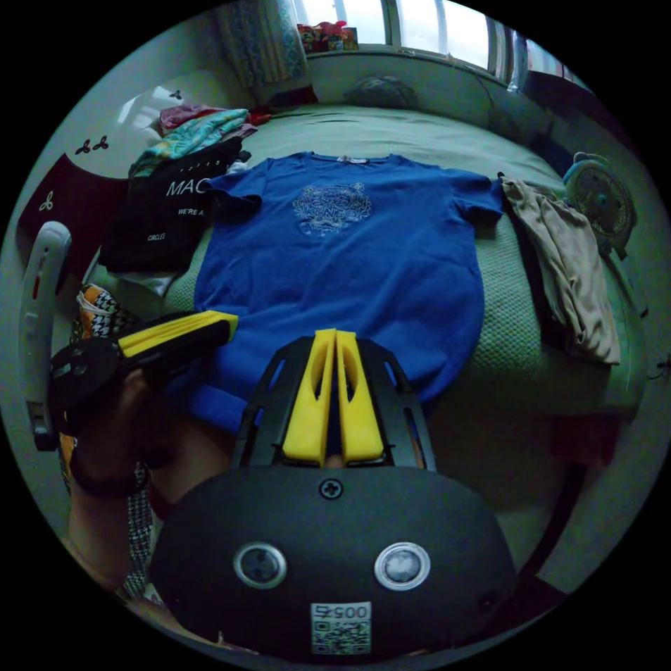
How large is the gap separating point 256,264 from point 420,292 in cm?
26.7

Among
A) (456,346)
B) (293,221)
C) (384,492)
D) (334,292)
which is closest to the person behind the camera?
(384,492)

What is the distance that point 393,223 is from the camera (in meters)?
0.296

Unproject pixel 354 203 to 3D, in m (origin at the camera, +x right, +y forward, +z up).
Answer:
(0.034, 0.317, 0.246)

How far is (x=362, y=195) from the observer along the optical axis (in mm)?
320

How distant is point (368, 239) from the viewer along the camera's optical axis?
11.44 inches

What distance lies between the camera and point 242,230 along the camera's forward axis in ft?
1.119

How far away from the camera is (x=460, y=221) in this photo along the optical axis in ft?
0.918

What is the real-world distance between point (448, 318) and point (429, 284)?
56mm

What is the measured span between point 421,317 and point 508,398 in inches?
8.14

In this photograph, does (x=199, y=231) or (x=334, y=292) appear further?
(x=199, y=231)

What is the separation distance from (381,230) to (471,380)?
27.3cm

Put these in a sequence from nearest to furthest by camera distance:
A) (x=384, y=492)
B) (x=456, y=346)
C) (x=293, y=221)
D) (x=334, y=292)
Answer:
(x=384, y=492), (x=456, y=346), (x=334, y=292), (x=293, y=221)

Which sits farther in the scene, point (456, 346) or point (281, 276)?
point (281, 276)

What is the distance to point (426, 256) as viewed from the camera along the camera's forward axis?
267mm

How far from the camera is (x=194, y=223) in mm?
340

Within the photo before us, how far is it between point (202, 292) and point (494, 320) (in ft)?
1.613

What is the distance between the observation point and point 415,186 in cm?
31.3

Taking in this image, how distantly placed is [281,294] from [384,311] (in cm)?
15.4

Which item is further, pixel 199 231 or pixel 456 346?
pixel 199 231

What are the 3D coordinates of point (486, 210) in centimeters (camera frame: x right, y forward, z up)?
(27.2, 25.0, 22.8)

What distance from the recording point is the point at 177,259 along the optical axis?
1.099 ft

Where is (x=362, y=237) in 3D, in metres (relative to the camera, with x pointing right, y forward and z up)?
(0.043, 0.293, 0.158)
